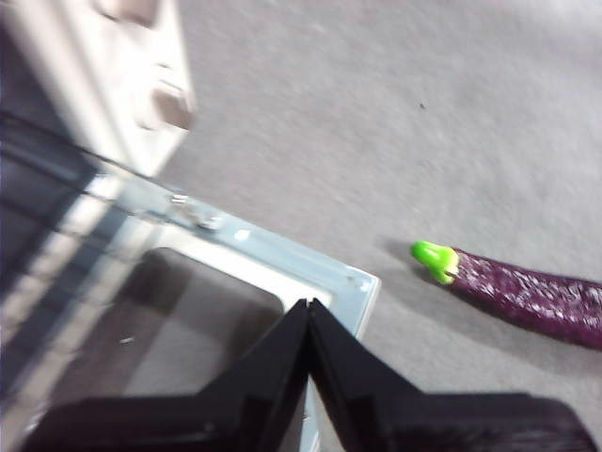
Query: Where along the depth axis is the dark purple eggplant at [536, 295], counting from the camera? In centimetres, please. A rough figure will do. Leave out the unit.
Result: 27
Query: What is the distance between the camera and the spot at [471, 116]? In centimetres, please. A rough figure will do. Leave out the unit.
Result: 37
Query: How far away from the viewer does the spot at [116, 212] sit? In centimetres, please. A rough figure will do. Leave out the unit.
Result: 25
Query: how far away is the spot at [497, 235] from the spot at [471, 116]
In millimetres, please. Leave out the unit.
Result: 113
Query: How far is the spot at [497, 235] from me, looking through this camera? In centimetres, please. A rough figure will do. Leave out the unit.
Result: 33
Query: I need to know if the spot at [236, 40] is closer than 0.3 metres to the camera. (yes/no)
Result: no
